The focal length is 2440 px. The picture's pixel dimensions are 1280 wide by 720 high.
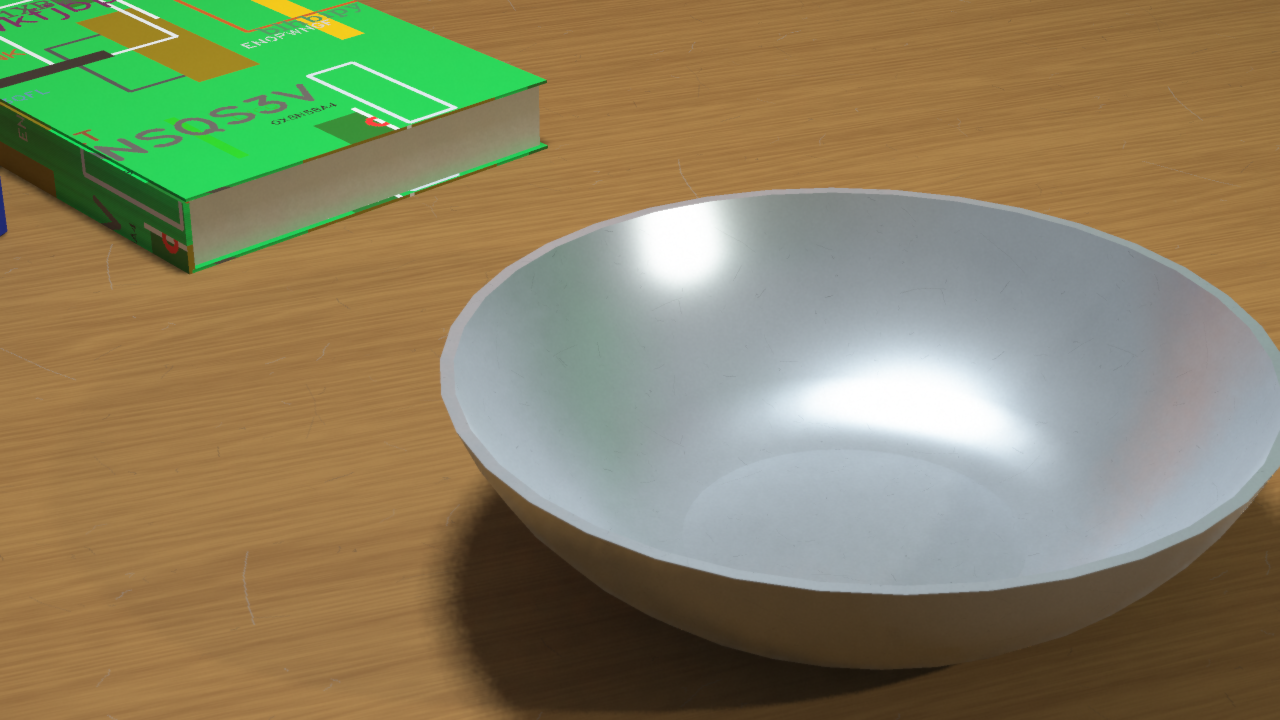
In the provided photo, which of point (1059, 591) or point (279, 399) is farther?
point (279, 399)

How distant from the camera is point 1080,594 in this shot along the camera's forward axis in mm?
459

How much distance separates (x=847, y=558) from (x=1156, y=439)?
77 millimetres

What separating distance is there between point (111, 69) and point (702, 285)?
0.244 meters

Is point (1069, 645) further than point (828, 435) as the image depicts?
No

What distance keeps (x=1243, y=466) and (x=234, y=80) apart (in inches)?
14.02

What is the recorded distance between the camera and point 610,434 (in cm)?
56.9

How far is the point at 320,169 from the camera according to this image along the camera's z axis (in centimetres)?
69.6

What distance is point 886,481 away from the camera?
0.569 meters

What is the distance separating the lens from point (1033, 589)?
1.480ft

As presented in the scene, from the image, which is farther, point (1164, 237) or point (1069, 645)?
point (1164, 237)

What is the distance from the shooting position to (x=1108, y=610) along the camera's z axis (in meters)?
0.475

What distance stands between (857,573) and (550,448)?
0.075 m

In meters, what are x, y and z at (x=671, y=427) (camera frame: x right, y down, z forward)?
(0.007, 0.016, 0.580)

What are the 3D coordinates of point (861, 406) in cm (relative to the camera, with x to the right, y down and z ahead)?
(5.4, 1.1, 59.3)

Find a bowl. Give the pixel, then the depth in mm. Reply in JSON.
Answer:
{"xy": [864, 419], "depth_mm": 591}

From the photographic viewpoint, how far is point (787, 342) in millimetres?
600

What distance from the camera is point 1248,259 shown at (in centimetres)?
68.4
